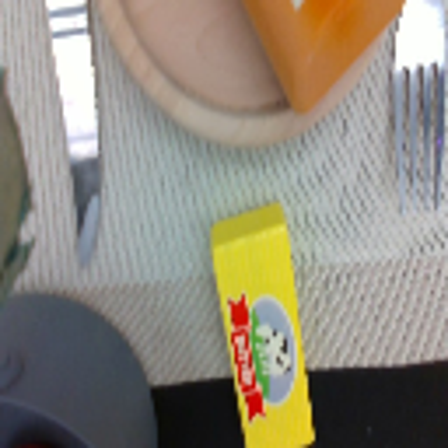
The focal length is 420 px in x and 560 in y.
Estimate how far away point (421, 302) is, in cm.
20.9
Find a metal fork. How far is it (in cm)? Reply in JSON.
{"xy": [421, 36], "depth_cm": 17.6}
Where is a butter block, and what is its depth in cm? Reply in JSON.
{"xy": [253, 274], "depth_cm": 18.8}
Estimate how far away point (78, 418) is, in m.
0.16
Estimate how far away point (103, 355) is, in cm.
19.2
